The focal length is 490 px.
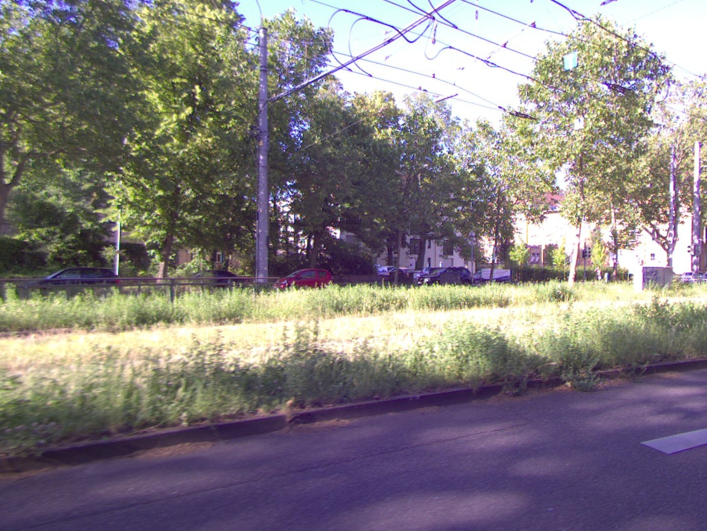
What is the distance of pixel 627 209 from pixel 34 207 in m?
44.8

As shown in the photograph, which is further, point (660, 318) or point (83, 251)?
point (83, 251)

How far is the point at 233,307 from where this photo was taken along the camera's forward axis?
39.7 feet

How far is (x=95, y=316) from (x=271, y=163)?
55.1 feet

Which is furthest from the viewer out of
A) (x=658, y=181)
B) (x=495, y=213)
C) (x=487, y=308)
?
(x=658, y=181)

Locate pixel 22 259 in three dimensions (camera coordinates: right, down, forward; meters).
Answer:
(-21.37, -0.37, 34.44)

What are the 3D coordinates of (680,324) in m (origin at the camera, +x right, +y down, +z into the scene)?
(5.70, 0.99, 8.05)

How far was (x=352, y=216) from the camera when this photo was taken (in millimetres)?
37018

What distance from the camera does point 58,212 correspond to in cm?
3709

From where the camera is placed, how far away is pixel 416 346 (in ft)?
19.0

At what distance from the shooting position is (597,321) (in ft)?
24.0

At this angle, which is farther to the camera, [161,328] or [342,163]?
[342,163]

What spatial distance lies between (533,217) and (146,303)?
24714 millimetres

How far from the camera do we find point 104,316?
10.4 m

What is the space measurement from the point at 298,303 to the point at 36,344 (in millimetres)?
5570

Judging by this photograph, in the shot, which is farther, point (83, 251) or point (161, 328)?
point (83, 251)

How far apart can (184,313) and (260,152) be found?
45.6 ft

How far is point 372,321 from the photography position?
10.4 metres

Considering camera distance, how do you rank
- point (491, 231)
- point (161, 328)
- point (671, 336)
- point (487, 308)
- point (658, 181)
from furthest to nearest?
point (658, 181), point (491, 231), point (487, 308), point (161, 328), point (671, 336)

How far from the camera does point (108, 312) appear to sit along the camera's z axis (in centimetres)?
1038

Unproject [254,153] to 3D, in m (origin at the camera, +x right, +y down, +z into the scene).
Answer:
(-4.58, -5.06, 23.76)

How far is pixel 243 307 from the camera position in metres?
12.1

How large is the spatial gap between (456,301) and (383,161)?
48.4 ft
